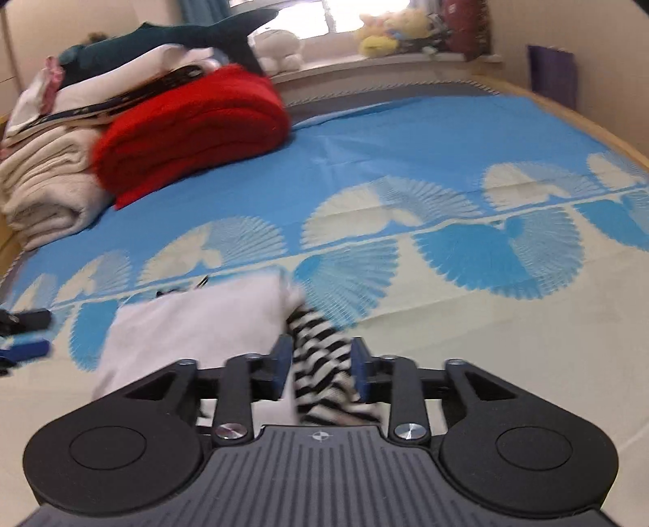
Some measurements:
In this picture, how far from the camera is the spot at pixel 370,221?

Approximately 41.4 centimeters

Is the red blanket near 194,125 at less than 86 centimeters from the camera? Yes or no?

Yes

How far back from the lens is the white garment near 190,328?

Approximately 24.4 centimeters

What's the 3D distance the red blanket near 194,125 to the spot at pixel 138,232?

Approximately 29.2 centimeters

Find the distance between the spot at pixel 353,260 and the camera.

Approximately 36.5 centimeters

